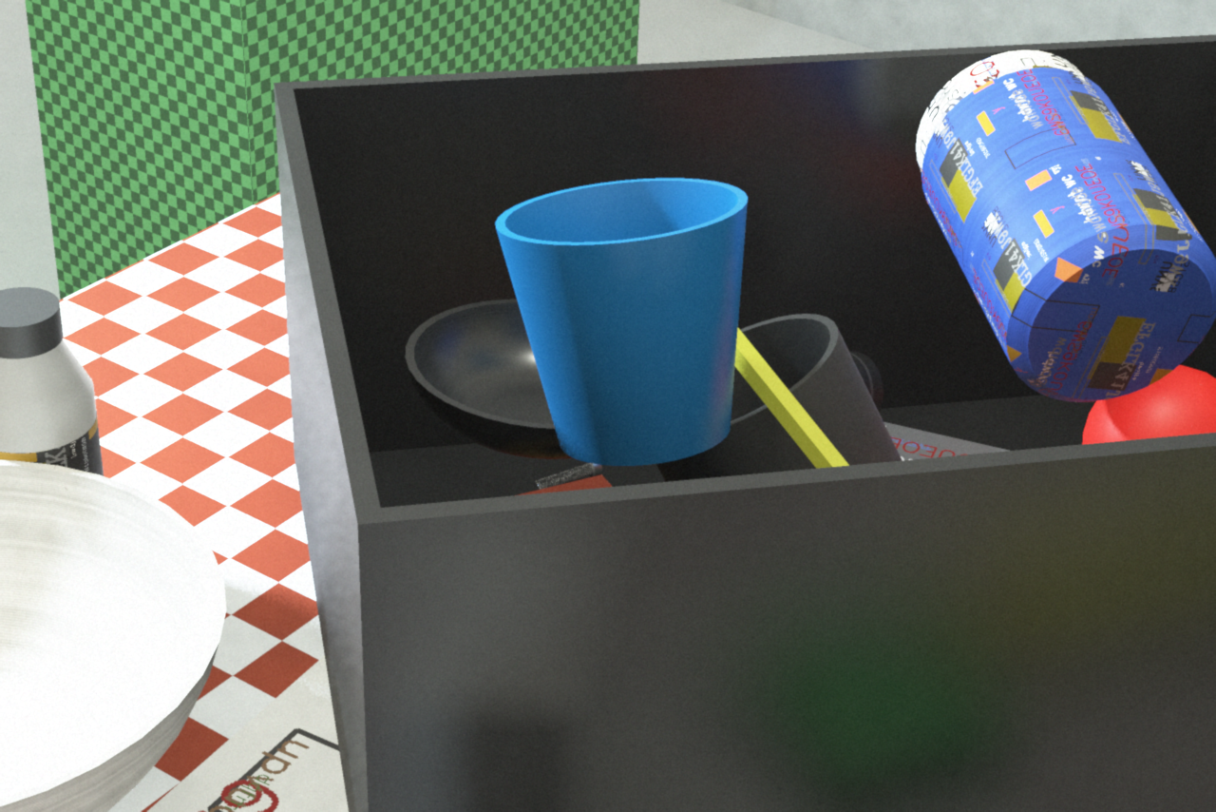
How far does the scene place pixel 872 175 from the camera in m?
0.87

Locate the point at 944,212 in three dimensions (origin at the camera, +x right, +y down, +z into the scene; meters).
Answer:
(0.128, -0.074, 0.801)

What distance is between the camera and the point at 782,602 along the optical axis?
1.969 feet

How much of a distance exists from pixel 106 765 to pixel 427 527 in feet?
0.47

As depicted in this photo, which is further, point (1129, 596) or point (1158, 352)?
point (1158, 352)

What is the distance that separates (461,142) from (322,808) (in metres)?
0.27

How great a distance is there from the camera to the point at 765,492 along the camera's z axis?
1.898 feet

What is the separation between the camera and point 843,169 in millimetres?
869

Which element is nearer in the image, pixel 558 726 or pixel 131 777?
pixel 558 726

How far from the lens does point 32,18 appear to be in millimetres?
2408

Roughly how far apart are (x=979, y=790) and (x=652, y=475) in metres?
0.26

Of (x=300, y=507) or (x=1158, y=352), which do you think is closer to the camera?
(x=1158, y=352)

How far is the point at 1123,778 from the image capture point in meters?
0.67

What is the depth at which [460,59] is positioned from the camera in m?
2.54

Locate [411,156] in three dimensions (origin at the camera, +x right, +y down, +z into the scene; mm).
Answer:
(-77, -98, 826)

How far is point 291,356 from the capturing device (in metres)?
0.85

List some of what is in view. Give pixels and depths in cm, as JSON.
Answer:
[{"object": "bolt", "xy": [568, 475], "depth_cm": 87.4}]

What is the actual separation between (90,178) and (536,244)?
76.39 inches
